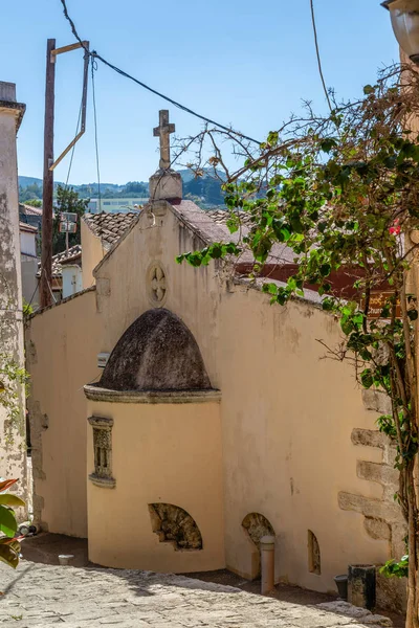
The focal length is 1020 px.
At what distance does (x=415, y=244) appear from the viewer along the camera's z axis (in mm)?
5379

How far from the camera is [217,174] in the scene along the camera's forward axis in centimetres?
608

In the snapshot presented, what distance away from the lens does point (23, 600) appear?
8.20 m

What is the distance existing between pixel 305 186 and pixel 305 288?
270 inches

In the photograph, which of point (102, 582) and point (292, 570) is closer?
point (102, 582)

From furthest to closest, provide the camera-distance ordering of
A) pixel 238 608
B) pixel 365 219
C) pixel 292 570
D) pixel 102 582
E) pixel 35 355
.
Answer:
pixel 35 355 > pixel 292 570 > pixel 102 582 > pixel 238 608 > pixel 365 219

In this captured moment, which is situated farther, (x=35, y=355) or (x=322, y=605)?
(x=35, y=355)

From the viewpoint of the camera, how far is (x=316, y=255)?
597 centimetres

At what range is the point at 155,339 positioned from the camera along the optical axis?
1311 centimetres

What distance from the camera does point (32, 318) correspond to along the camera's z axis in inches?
681

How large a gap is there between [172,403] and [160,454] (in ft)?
2.11

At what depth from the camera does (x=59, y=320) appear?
53.9 ft

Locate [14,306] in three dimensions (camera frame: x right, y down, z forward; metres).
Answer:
(-3.29, -0.13, 17.23)

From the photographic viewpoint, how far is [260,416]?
11.8 meters

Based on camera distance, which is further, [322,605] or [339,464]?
[339,464]

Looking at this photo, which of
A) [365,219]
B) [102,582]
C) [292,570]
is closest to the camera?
[365,219]

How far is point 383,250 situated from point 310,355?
5317mm

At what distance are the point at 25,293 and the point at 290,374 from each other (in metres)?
24.3

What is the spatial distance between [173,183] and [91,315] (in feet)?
9.61

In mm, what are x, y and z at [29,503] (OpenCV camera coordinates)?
(-3193, 3379, 18203)

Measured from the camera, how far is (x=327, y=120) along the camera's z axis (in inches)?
221

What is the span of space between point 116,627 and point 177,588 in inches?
67.3

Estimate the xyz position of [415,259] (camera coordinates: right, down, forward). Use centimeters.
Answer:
(115, -31, 571)
